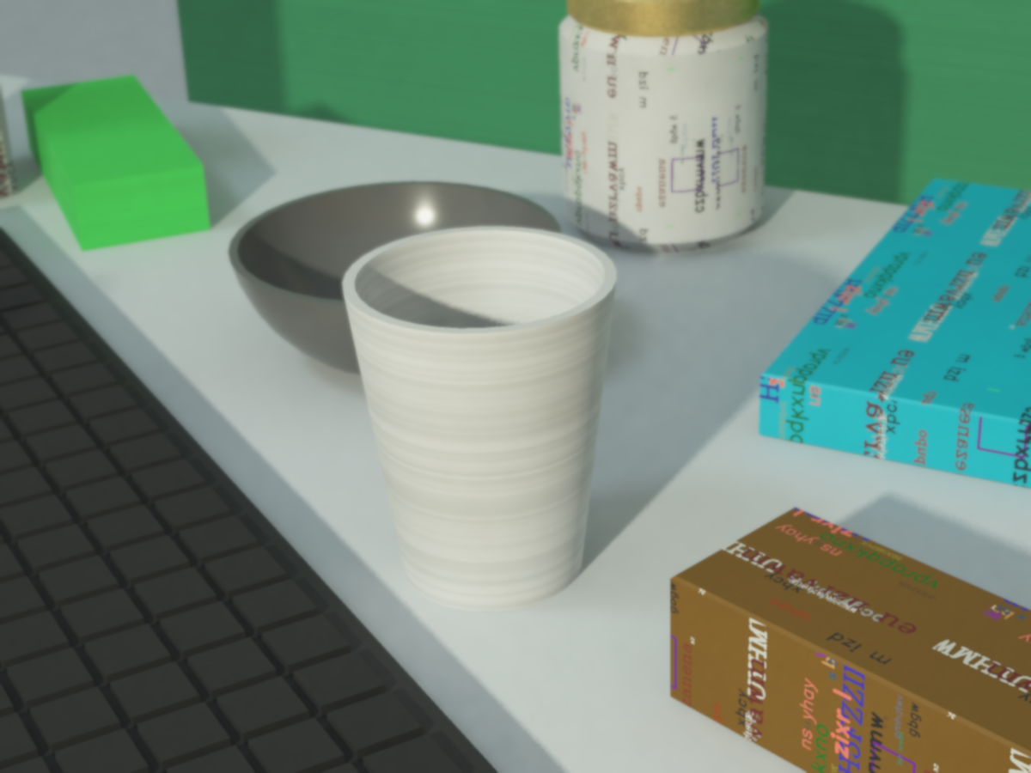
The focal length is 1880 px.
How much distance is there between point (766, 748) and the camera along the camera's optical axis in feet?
1.42

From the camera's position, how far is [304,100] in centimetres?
109.5

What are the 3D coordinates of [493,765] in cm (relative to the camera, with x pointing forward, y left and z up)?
(43.2, 0.5, -8.7)

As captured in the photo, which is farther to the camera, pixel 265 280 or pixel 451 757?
pixel 265 280

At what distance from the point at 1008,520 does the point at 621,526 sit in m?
0.11

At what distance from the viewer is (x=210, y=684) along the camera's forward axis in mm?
435

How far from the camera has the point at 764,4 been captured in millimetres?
934

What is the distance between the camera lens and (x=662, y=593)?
0.49 metres

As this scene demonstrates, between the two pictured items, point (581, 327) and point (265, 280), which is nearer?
point (581, 327)

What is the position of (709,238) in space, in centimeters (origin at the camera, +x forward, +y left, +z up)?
(70.0, -7.2, 5.5)

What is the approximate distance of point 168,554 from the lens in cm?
48.8

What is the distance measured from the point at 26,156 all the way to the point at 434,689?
0.46 metres

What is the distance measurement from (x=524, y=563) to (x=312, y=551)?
0.226 ft

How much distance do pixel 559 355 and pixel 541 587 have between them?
70 mm

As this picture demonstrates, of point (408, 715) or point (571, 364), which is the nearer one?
point (408, 715)

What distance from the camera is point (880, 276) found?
625 millimetres

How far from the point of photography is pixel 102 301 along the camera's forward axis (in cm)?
68.2
